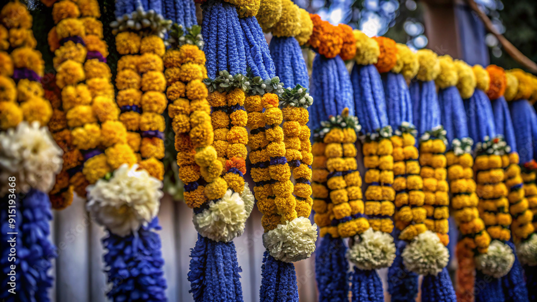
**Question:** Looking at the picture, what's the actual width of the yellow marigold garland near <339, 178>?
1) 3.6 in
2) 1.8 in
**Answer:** 1)

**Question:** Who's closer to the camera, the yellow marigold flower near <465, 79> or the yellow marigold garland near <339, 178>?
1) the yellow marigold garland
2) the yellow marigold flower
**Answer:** 1)

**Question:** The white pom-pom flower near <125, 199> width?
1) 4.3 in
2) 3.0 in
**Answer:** 1)

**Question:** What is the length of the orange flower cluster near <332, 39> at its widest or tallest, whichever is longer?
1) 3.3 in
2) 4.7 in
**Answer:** 2)

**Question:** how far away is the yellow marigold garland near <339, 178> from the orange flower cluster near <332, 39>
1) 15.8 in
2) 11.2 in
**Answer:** 2)

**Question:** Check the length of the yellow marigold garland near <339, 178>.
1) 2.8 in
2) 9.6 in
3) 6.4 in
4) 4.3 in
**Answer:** 2)

